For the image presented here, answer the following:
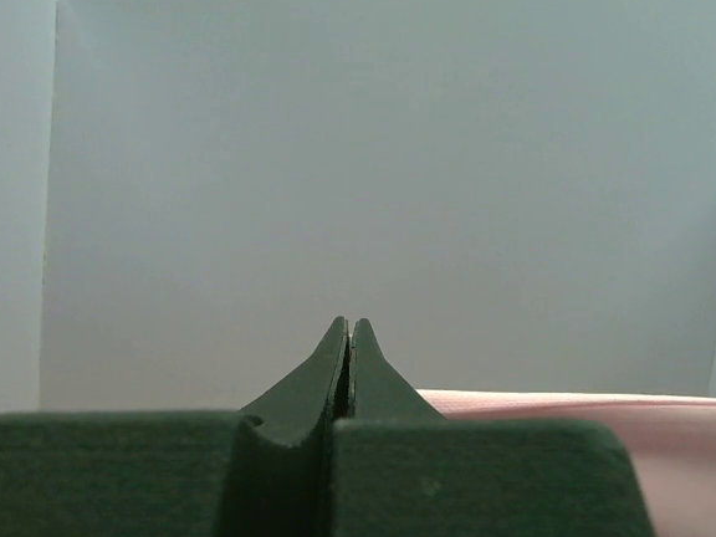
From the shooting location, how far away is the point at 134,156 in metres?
0.70

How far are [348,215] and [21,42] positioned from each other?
1.529 feet

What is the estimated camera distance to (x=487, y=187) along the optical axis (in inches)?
31.56

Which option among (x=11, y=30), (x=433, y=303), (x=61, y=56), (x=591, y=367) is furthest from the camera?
(x=591, y=367)

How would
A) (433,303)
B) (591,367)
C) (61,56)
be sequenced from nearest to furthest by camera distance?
(61,56) < (433,303) < (591,367)

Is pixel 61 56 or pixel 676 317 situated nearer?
pixel 61 56

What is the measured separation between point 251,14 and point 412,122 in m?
0.28

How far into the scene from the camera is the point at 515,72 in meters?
0.78

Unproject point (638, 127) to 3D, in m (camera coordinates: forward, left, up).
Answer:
(0.836, -0.494, 0.249)

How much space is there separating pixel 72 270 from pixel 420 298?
1.731 feet

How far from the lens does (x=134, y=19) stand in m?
0.67

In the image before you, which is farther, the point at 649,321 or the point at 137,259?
the point at 649,321

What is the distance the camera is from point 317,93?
0.73 m

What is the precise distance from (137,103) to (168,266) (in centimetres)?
23.5

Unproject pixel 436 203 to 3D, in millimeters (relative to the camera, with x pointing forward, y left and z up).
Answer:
(791, -129, 106)

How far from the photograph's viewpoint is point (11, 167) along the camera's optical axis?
1.919ft

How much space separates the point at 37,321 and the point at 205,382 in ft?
0.81

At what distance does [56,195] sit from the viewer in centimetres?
68.7

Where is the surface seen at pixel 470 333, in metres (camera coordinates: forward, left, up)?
(0.837, -0.195, -0.113)

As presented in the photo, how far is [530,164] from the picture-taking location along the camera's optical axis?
81.0cm

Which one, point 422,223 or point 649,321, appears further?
point 649,321

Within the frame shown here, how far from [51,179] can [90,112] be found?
0.11m

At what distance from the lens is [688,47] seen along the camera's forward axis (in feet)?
2.72
